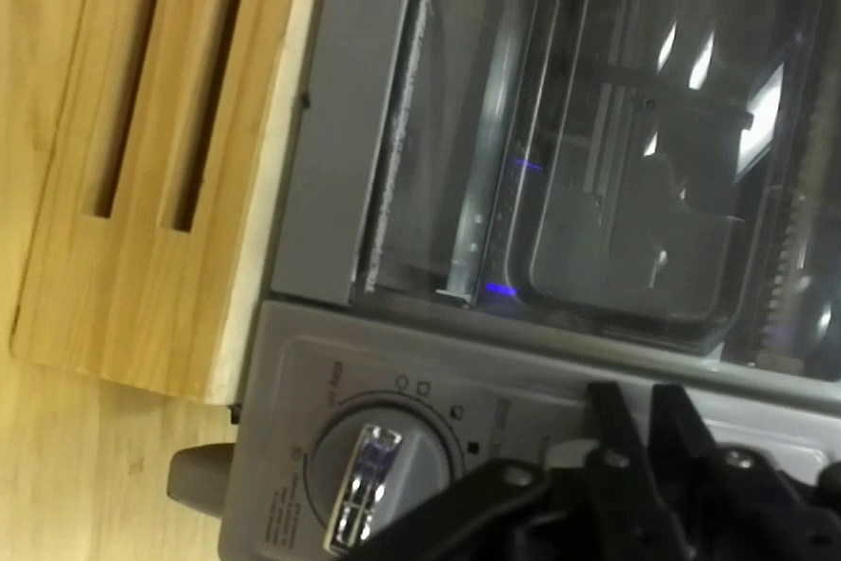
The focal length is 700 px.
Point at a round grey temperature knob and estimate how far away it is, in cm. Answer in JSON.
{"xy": [378, 470], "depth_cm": 16.6}
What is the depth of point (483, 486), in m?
0.117
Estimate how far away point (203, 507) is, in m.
0.198
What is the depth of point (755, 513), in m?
0.105
